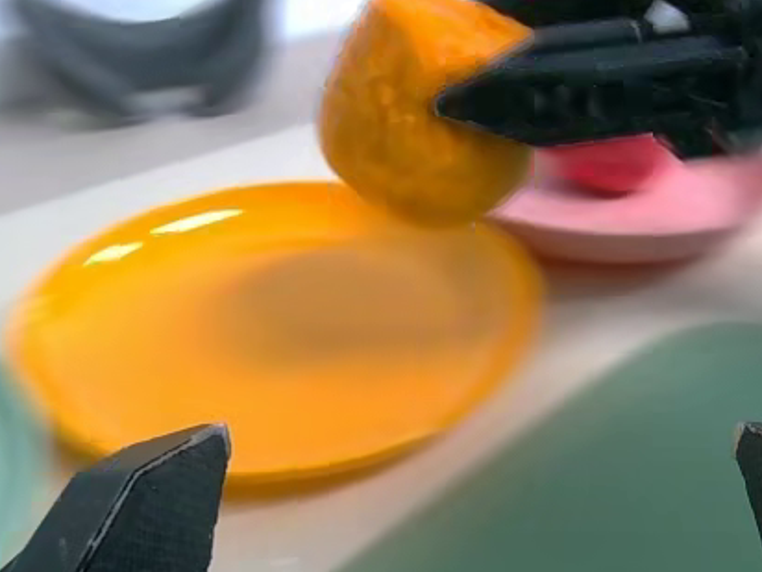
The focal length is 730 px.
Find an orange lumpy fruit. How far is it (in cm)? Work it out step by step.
Location: (418, 39)
Opposite edges: (390, 210), (481, 4)
Size in pixels = √((481 − 390)² + (210 − 4)²) = 225 px
Actual size ≈ 6.0 cm
Depth = focal length × actual size / size in pixels = 730 × 6.0 / 225 = 19.5 cm
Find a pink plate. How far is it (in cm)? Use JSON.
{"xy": [640, 217], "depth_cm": 35.8}
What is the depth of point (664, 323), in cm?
29.3
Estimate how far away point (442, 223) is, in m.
0.21
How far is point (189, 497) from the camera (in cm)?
8.7
